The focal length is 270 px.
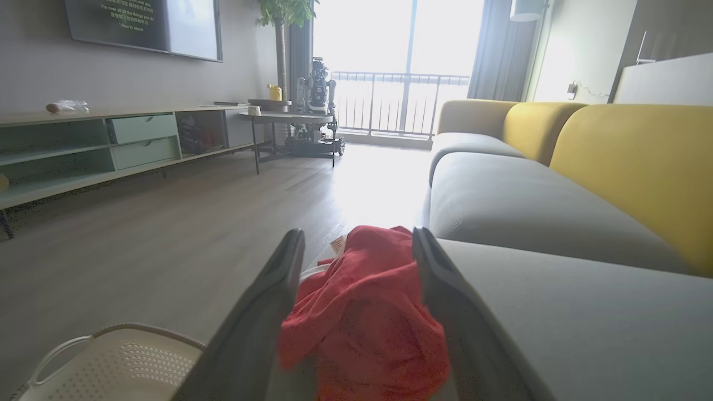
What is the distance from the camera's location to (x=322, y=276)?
1.124ft

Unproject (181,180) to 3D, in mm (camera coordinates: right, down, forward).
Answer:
(-1283, -87, 2002)

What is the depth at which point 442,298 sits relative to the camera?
0.076 m

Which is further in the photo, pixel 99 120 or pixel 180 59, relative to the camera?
pixel 180 59

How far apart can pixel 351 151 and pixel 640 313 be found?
2.913m

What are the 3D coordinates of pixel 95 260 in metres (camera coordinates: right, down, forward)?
(-1.044, 0.277, 1.056)

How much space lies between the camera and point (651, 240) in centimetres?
61.3

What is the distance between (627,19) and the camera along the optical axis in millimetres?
1324

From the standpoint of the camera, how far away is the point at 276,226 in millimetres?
1380

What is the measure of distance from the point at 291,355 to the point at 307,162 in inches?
95.22

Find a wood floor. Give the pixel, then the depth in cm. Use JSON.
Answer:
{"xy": [167, 233], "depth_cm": 127.3}

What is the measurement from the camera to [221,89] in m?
2.499

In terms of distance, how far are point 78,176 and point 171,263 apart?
0.974m

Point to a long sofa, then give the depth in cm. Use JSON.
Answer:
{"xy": [529, 211], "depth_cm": 71.9}

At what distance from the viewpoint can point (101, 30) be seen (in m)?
1.471

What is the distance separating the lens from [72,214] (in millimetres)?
1413

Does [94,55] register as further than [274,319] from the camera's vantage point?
Yes

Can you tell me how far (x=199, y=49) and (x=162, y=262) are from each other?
182.8 centimetres

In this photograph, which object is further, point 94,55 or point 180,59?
point 180,59
